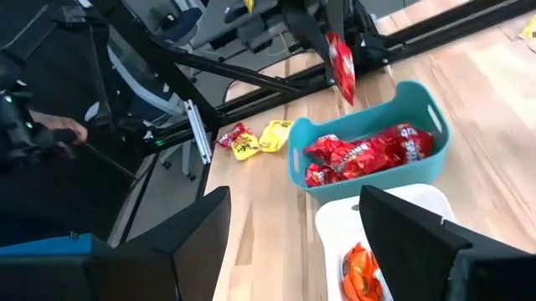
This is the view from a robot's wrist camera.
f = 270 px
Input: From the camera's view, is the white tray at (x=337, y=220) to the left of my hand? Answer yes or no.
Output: no
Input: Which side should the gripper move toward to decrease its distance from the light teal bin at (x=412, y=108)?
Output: right
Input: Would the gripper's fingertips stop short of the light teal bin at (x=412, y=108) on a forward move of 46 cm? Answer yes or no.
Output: no
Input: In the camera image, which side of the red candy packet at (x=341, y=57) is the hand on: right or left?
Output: left
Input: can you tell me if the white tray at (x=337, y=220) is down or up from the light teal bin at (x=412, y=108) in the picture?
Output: down
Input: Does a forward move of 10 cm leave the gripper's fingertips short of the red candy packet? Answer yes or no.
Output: yes
